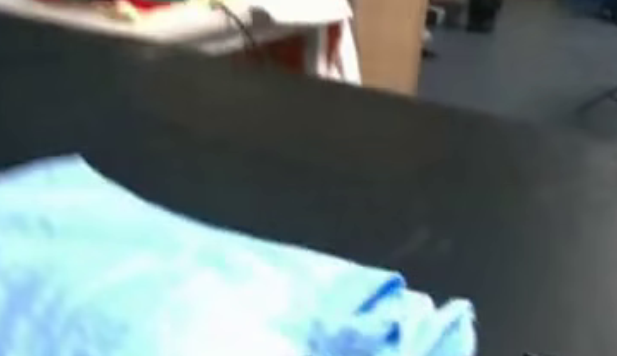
[request] Looking at this photo, is pixel x=428, y=210 farther from the camera than pixel x=107, y=346?
[reply] Yes.
[request] distance camera pixel x=384, y=246
(in centimetres)
[reply] 34.3
[request] What's the distance to pixel x=342, y=208 from the camera position? (in centimetres)
[reply] 38.6
[request] For this image, determine the depth of pixel x=415, y=325. (in centimetres)
[reply] 25.0
[request] How far does pixel x=363, y=349 lie from the point of view of this shot? (in centimetres)
[reply] 23.3
